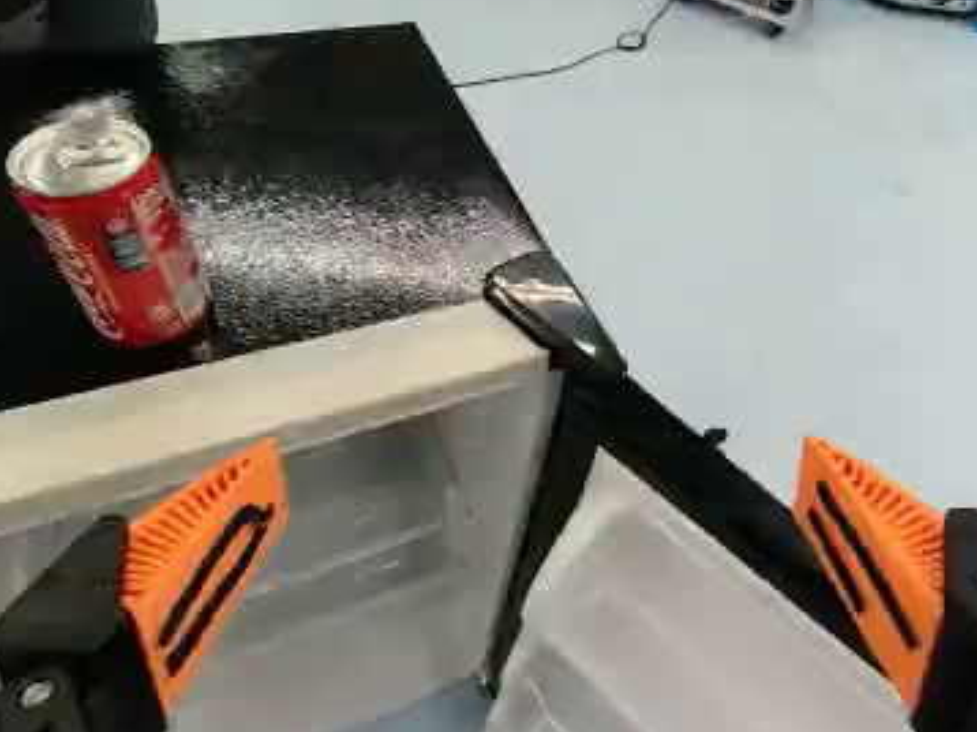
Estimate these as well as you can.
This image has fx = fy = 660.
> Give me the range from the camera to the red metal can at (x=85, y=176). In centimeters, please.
27.4 centimeters
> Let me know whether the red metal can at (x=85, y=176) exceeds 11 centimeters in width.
No
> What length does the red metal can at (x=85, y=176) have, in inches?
4.5 inches
